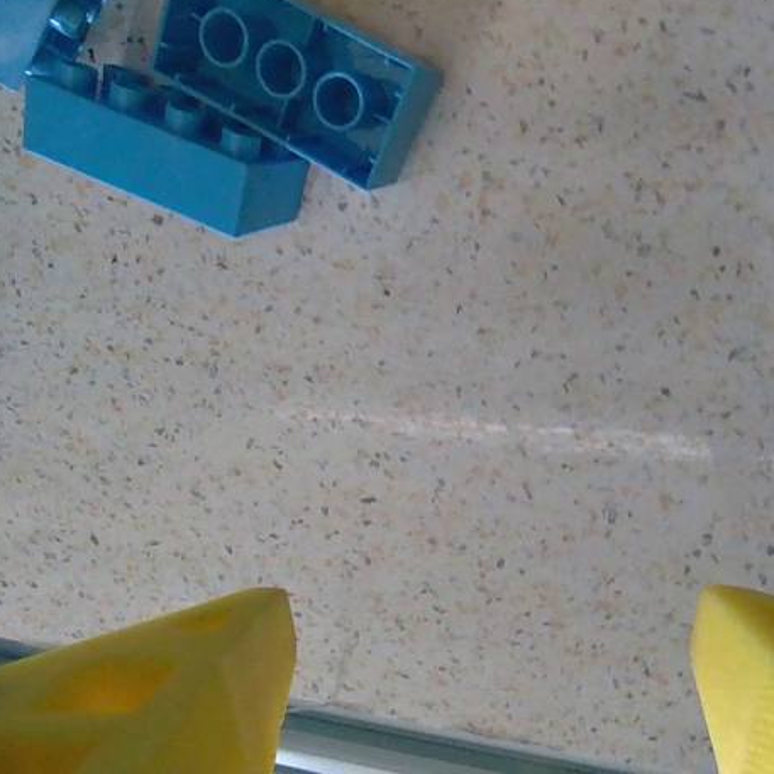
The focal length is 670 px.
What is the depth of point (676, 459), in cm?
19.1
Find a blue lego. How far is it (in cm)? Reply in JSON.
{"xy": [259, 55], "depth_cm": 15.5}
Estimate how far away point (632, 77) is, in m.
0.159
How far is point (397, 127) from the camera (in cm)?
15.8
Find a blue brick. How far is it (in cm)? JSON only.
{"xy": [14, 16], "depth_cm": 15.9}
